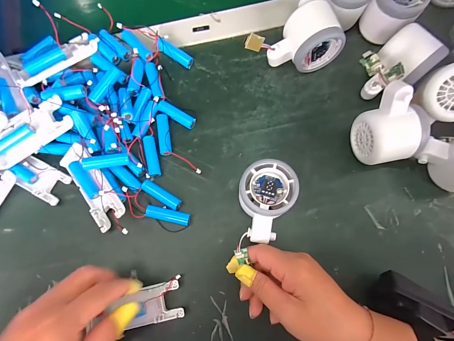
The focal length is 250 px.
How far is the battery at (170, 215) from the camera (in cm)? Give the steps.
Edge pixels: (145, 210), (190, 221)
Real span ≈ 5.4 cm
Span in the image = √((190 - 145)² + (221 - 210)²) = 46 px
Distance from the camera = focal length × real span / span in the image = 250 × 5.4 / 46 = 29.3 cm
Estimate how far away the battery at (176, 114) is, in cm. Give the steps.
Edge pixels: (157, 103), (194, 125)
Real span ≈ 5.4 cm
Span in the image = √((194 - 157)² + (125 - 103)²) = 43 px
Distance from the camera = focal length × real span / span in the image = 250 × 5.4 / 43 = 31.4 cm
